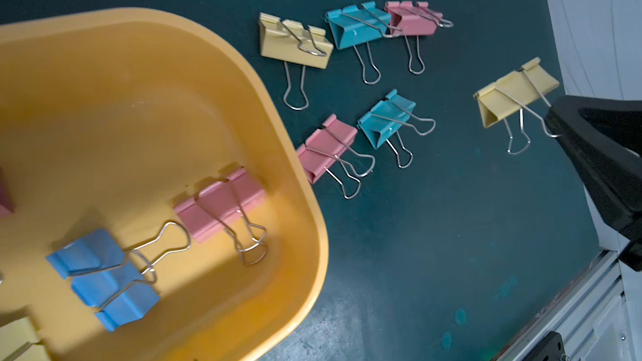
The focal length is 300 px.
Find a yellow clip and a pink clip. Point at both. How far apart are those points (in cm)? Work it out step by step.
Yellow clip: pixel (498, 105), depth ≈ 19.5 cm
Pink clip: pixel (231, 194), depth ≈ 19.2 cm
Offset in the image plane ≈ 18.1 cm
Depth offset = 19.5 - 19.2 = 0.3 cm
Distance = √(offset in the image plane² + depth offset²) = √(18.1² + 0.3²) = 18.1 cm
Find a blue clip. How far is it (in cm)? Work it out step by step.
Pixel: (359, 24)
Opposite edges: (355, 5), (365, 42)
Span in pixels = √((365 - 355)² + (42 - 5)²) = 38 px
Actual span ≈ 3.1 cm
Depth = focal length × actual span / span in pixels = 300 × 3.1 / 38 = 24.5 cm
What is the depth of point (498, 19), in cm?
34.4
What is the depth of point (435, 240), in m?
0.300
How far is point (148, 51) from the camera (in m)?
0.146
